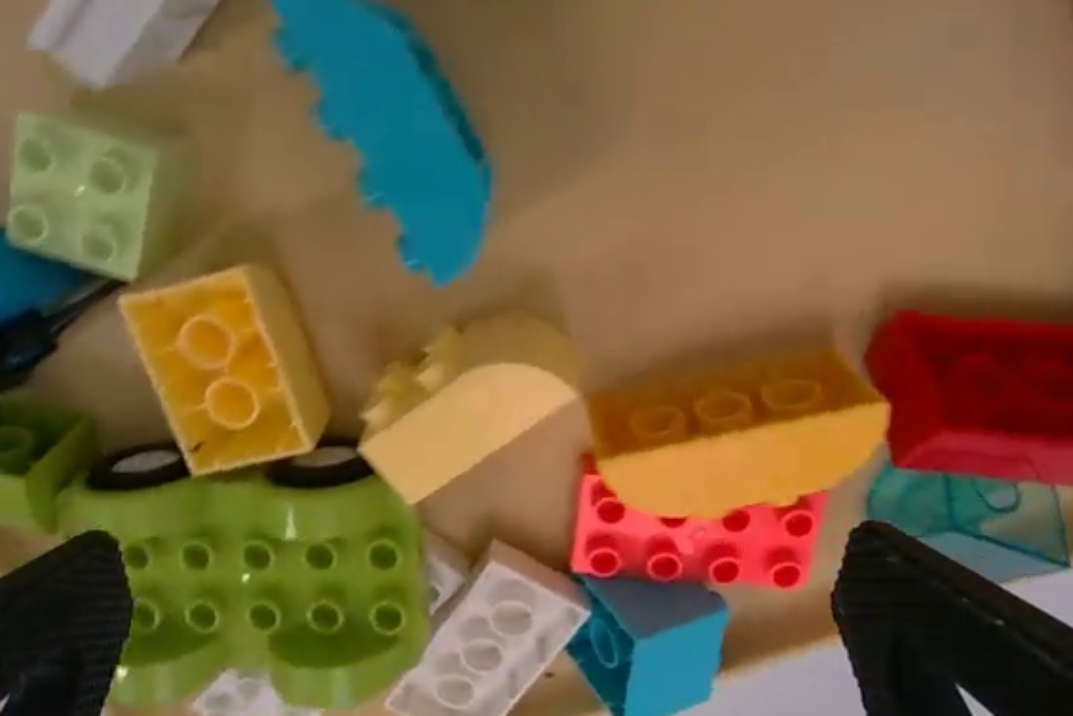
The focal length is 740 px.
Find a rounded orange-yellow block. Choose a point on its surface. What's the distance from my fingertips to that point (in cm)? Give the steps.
Where the fingertips would meet: pixel (485, 568), depth ≈ 9.5 cm
Rounded orange-yellow block: pixel (734, 432), depth ≈ 16.5 cm
Ahead = object depth − fingertip depth = 16.5 − 9.5 = 7.0 cm
Right of the fingertips ≈ 5.6 cm
Down from the fingertips ≈ -0.5 cm
Distance = √(ahead² + right² + down²) = √(7.0² + 5.6² + (-0.5)²) = 9.0 cm
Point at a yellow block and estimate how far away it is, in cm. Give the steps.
Position in the image: (228, 369)
Edges: (195, 278), (266, 460)
Span in the image = √((266 − 195)² + (460 − 278)²) = 195 px
Actual span ≈ 4.7 cm
Distance from the camera = focal length × actual span / span in the image = 740 × 4.7 / 195 = 17.8 cm
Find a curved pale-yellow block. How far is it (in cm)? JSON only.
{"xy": [470, 401], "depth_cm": 16.3}
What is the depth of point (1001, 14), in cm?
16.2
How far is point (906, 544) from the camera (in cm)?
8.3
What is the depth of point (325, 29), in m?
0.141
